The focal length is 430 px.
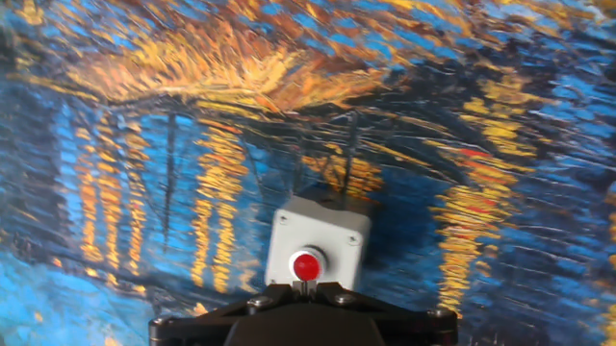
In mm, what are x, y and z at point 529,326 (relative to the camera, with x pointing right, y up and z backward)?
(202, -146, -404)

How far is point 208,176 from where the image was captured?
0.470m

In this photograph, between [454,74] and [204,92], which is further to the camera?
[204,92]

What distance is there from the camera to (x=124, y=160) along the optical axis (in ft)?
1.634

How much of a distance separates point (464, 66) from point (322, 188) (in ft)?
0.560

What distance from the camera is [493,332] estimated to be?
1.364ft

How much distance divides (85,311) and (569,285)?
564mm

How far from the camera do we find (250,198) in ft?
1.512

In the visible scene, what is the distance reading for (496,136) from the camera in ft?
1.229

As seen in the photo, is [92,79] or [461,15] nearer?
[461,15]

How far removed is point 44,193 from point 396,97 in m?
0.449

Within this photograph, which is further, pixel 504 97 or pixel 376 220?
pixel 376 220

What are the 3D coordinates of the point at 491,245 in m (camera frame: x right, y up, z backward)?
(0.164, -0.070, -0.397)

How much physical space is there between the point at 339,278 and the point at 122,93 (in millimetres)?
310

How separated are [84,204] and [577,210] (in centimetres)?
52.6

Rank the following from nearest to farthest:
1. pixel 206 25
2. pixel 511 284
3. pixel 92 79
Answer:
1. pixel 511 284
2. pixel 206 25
3. pixel 92 79

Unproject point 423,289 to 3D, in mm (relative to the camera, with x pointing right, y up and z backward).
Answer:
(110, -119, -427)

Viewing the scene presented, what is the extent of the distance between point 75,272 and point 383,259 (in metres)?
0.400

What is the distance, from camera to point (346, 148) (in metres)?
0.417

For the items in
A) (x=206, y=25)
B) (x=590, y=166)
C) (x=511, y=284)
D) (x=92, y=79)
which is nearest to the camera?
(x=590, y=166)

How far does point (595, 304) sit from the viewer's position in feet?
1.254

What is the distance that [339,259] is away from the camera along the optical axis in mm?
355

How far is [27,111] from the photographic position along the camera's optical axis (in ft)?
1.721
